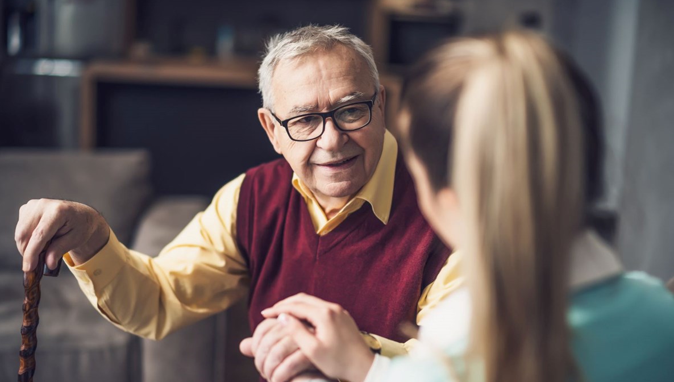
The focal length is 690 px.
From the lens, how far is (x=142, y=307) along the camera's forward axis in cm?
133

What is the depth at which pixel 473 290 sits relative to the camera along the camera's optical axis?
729 mm

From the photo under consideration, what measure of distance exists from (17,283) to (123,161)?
0.56m

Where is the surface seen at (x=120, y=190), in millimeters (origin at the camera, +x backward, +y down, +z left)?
(-2447, -3, 765)

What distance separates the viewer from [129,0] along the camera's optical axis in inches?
173

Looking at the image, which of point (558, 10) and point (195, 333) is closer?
point (195, 333)

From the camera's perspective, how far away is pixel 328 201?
1357 mm

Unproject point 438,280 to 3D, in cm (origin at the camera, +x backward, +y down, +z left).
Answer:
(-125, 16, -18)

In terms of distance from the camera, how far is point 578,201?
723 mm

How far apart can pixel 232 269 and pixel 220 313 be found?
1.69 feet

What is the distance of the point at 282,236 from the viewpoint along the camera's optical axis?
4.53 feet

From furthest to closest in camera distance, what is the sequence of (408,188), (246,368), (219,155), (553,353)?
(219,155), (246,368), (408,188), (553,353)

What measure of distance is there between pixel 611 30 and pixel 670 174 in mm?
2085

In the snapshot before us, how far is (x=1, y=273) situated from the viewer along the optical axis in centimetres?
231

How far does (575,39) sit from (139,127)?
3043mm

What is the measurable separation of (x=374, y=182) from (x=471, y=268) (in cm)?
60

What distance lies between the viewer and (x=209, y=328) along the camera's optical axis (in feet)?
6.30

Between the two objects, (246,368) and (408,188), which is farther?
(246,368)

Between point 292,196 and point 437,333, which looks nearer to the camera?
point 437,333

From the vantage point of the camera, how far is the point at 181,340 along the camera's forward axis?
1.90 metres

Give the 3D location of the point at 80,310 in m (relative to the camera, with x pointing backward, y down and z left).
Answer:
(-2.08, 0.36, 0.77)

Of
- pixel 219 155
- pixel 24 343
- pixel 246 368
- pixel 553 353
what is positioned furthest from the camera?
pixel 219 155

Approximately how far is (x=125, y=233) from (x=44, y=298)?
357 millimetres
